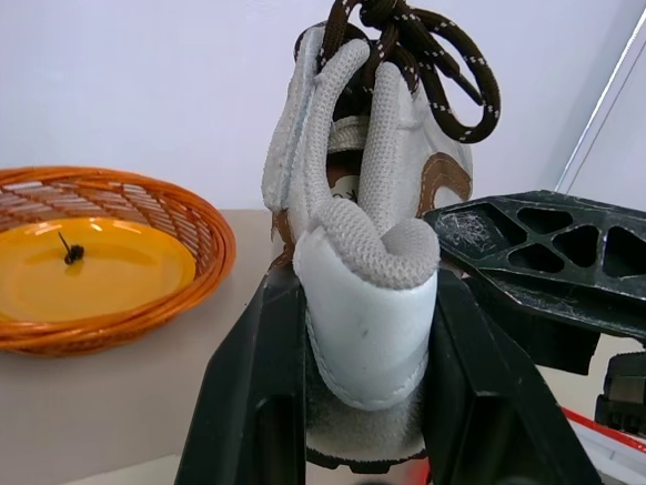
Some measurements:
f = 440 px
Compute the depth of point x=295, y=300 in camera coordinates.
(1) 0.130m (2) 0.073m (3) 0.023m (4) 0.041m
(2)
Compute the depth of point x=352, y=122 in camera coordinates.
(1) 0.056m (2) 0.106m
(2)
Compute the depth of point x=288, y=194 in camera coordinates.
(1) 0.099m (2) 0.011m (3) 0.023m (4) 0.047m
(1)
